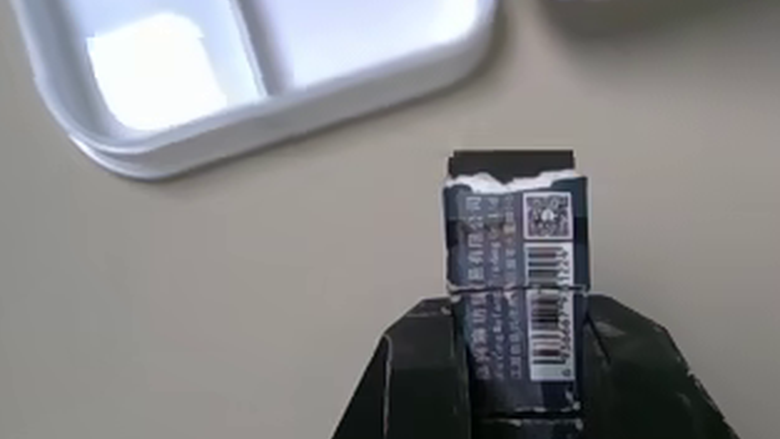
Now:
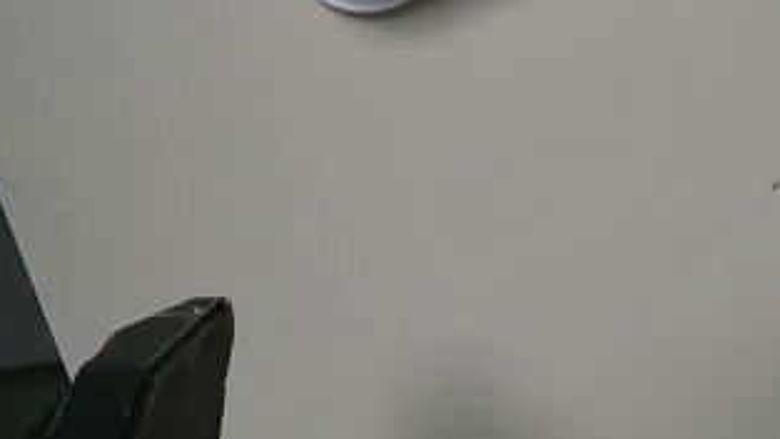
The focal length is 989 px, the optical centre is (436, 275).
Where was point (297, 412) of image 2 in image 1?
out of view
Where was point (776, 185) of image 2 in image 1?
out of view
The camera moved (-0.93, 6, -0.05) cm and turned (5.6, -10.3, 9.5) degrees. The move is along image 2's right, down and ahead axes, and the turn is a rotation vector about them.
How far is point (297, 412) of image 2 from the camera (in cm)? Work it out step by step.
Match in image 1: out of view, so can't triangulate
Depth by eye ≈ 18.0 cm
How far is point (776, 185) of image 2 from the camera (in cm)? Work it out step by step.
Match in image 1: out of view, so can't triangulate
Depth by eye ≈ 17.6 cm
